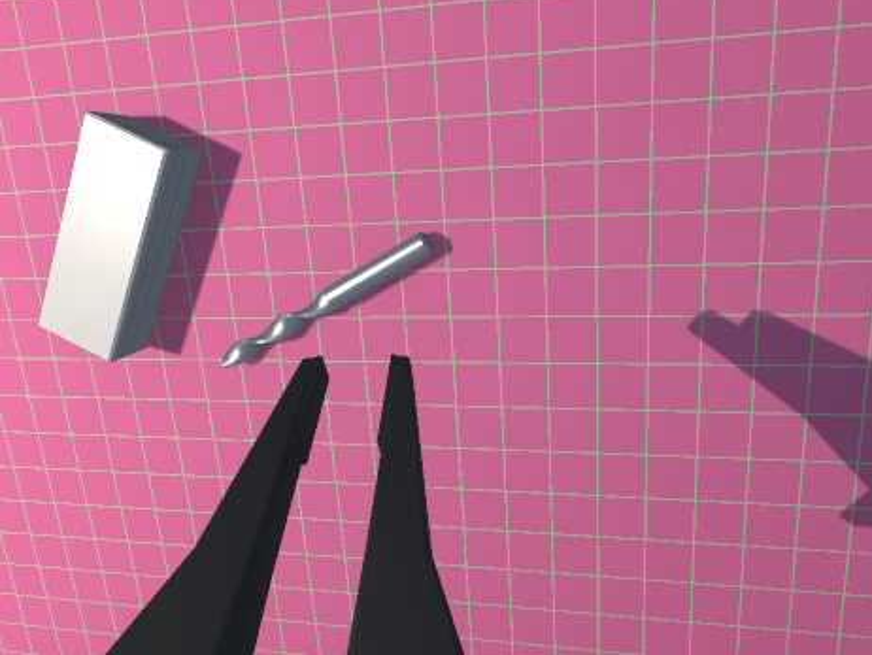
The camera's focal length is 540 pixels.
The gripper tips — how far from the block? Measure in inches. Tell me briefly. approx 6.9 in
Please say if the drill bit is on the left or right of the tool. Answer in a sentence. I'm going with left.
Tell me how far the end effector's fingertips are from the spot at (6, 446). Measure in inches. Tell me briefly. Close to 12.2 in.
